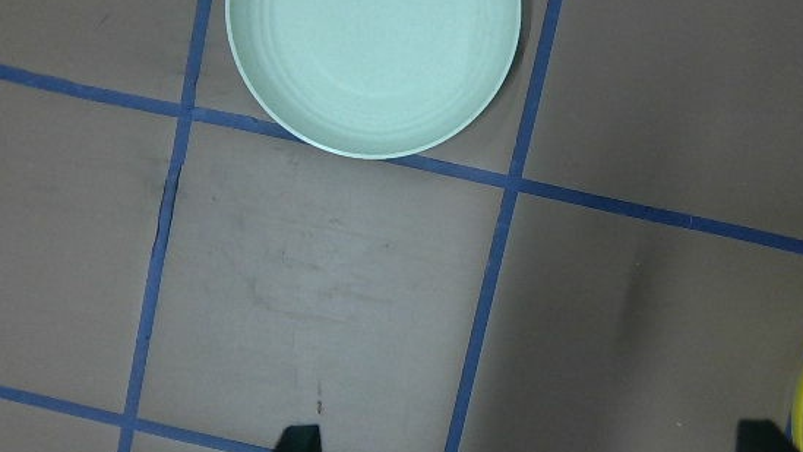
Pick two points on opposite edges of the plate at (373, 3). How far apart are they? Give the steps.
Real size: about 20.2 cm
Opposite edges: (225, 8), (521, 8)
Size in the image = 521 - 225 = 296 px
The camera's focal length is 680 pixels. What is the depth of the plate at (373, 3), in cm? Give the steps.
Distance from the camera = focal length * real size / size in the image = 680 * 20.2 / 296 = 46.4 cm
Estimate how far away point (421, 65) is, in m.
0.481
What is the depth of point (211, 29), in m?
0.486
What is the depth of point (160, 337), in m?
0.506
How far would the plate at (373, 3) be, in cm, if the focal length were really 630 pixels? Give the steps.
Distance from the camera = focal length * real size / size in the image = 630 * 20.2 / 296 = 43.0 cm
